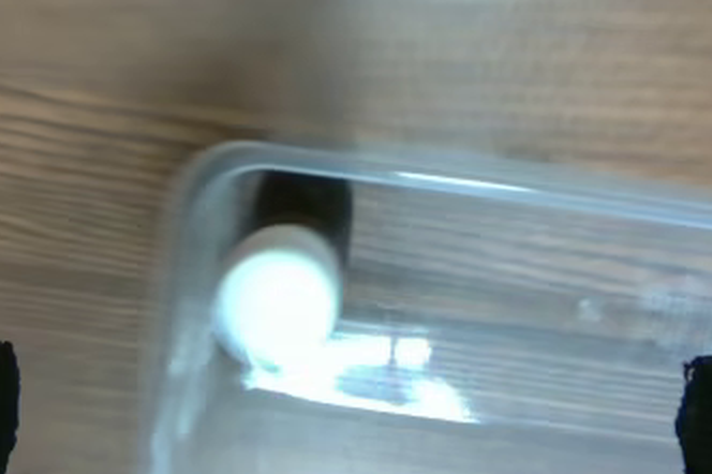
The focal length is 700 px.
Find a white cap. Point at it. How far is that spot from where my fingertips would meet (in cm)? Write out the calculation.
Where the fingertips would meet: at (338, 381), depth ~ 9.5 cm
White cap: at (279, 294), depth ~ 16.4 cm
Forward = object depth - fingertip depth = 16.4 - 9.5 = 6.9 cm
Right of the fingertips ~ -1.4 cm
Down from the fingertips ~ 0.4 cm
Total distance = sqrt(forward**2 + right**2 + down**2) = sqrt(6.9**2 + (-1.4)**2 + 0.4**2) = 7.1 cm
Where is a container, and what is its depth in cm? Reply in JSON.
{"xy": [550, 282], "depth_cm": 28.8}
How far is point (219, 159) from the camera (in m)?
0.275
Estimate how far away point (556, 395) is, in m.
0.296
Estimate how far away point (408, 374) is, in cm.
29.2
